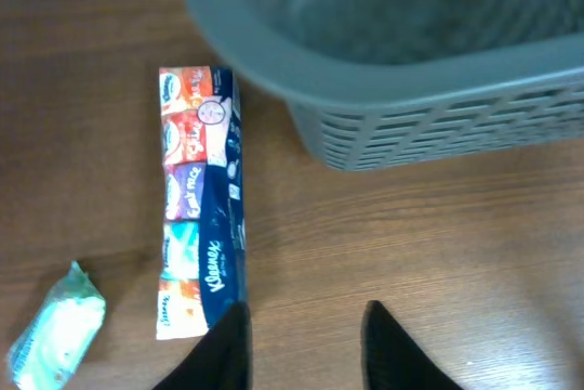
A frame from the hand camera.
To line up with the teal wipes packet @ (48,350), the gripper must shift left.
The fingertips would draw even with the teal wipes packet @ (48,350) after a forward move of 156 mm.
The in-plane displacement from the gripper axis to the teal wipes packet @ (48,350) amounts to 254 mm left and 199 mm down.
